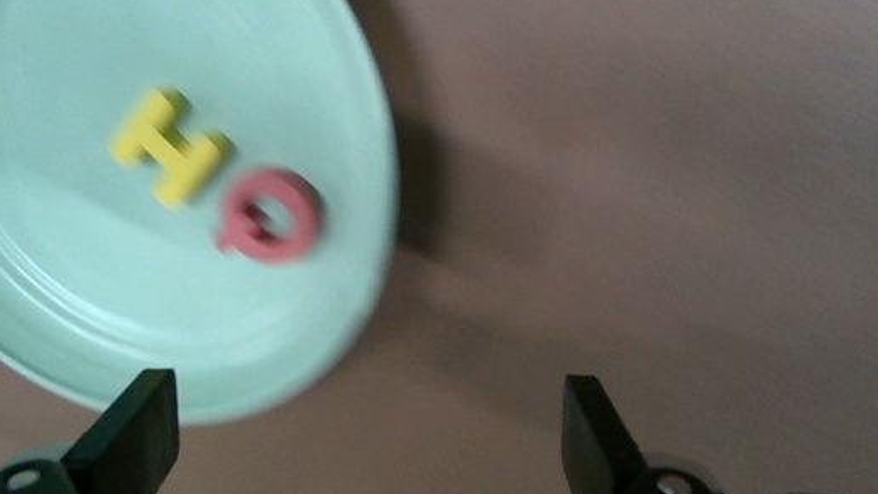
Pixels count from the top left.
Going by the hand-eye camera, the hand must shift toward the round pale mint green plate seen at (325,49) up.
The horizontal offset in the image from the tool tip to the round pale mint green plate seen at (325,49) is 1.6 cm to the left.
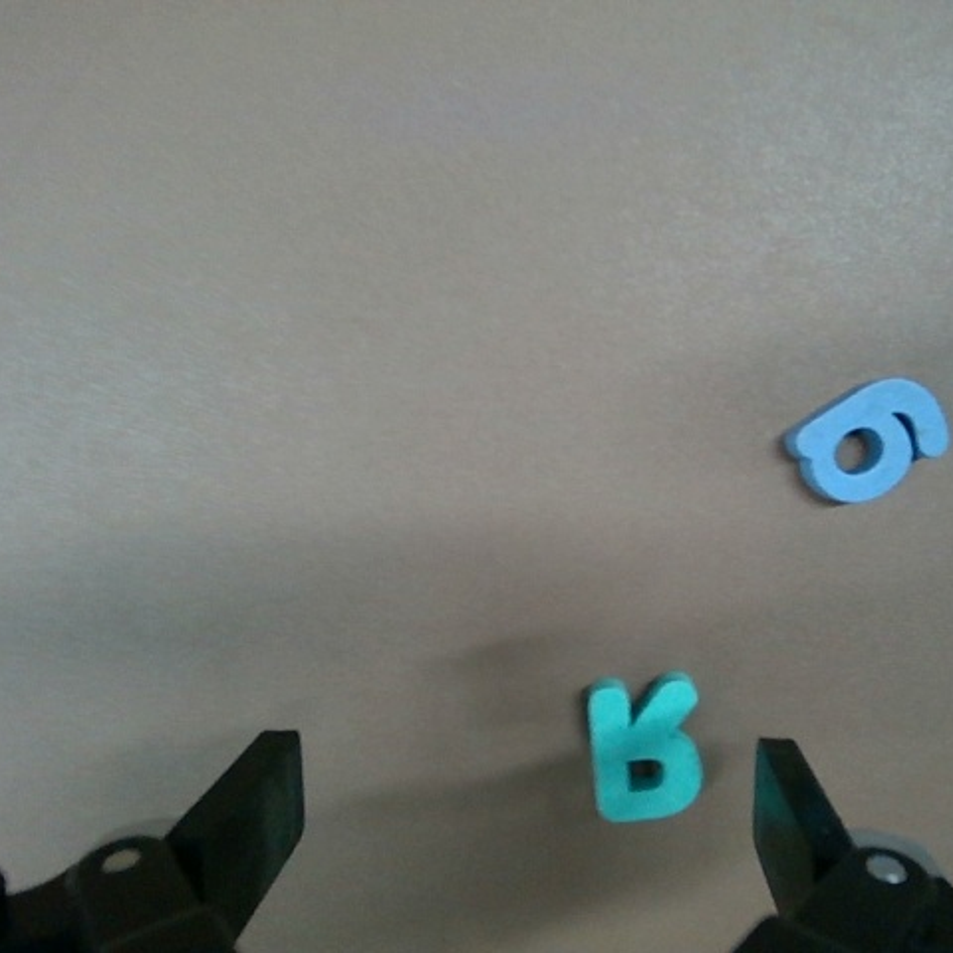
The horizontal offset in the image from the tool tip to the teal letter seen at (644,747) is 2.6 cm to the right.
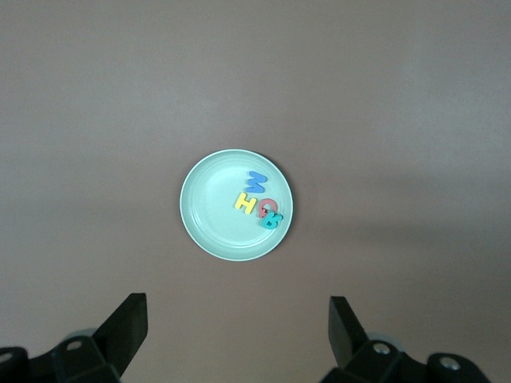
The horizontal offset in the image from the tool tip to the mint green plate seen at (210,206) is 7.7 cm to the left.
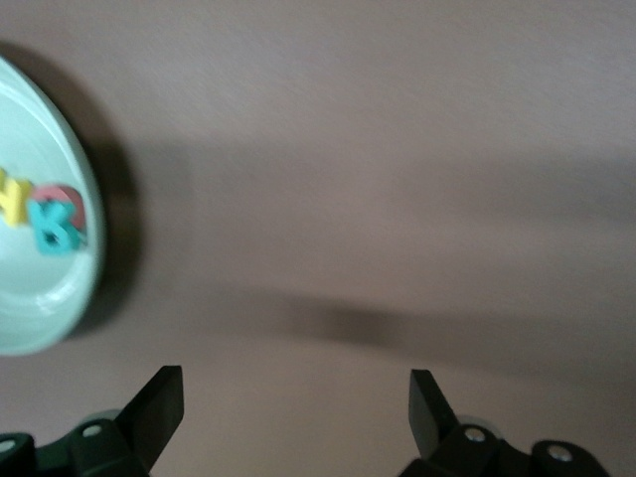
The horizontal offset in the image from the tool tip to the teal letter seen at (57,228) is 14.6 cm to the left.
